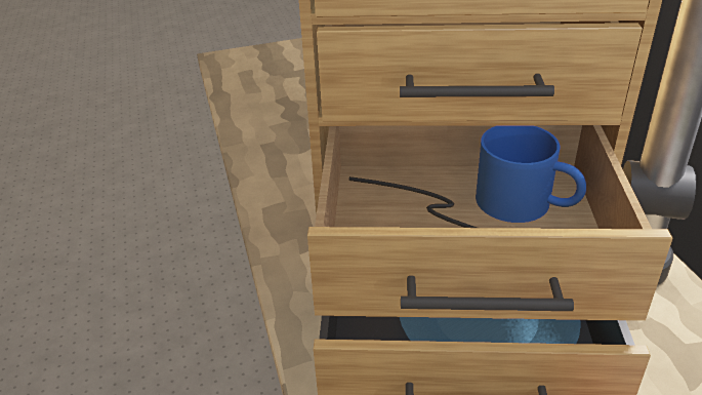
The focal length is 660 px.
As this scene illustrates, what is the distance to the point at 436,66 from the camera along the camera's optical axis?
2.154 feet

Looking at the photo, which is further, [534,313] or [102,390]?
[102,390]

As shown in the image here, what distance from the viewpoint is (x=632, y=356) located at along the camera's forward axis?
610mm

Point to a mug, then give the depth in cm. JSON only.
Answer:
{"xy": [522, 182], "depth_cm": 70.4}

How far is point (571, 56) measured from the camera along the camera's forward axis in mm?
644

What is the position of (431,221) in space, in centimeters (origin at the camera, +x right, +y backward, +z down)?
(9.1, -74.5, 2.7)

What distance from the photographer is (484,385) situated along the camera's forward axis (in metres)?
0.646

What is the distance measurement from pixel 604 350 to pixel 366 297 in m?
0.224

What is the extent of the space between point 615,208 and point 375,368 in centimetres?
29.0

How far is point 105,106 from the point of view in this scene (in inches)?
100.23

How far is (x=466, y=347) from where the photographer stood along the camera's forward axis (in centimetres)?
62.1

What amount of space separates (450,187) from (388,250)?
0.235m

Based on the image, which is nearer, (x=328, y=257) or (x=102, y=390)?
(x=328, y=257)

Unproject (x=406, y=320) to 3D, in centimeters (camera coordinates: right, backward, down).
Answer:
(6.4, -76.4, 14.1)

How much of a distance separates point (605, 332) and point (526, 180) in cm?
18.2

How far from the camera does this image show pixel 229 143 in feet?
3.726

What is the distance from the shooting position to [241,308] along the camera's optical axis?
5.493 feet
